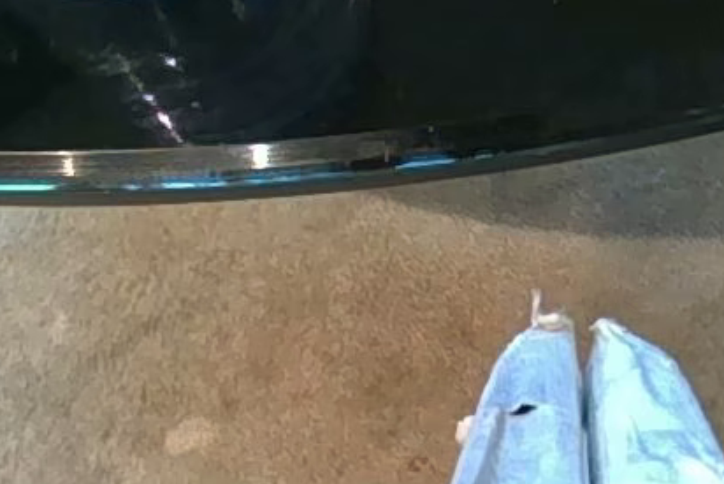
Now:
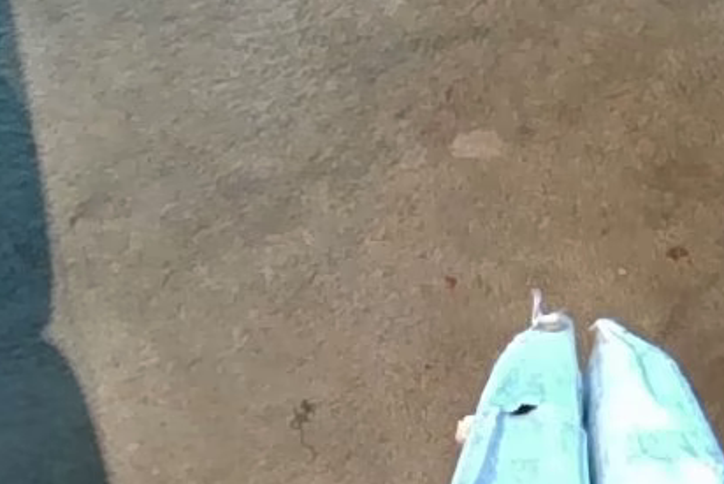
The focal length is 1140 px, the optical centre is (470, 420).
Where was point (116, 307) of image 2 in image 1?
out of view
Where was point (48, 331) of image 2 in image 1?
out of view
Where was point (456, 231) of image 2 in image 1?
out of view
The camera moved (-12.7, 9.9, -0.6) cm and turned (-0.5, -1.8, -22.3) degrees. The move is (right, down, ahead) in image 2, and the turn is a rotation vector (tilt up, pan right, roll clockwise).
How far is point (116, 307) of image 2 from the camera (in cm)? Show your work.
Same point in image 1: out of view, so can't triangulate
Depth ≈ 62.6 cm
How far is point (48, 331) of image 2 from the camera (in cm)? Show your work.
Same point in image 1: out of view, so can't triangulate
Depth ≈ 62.6 cm
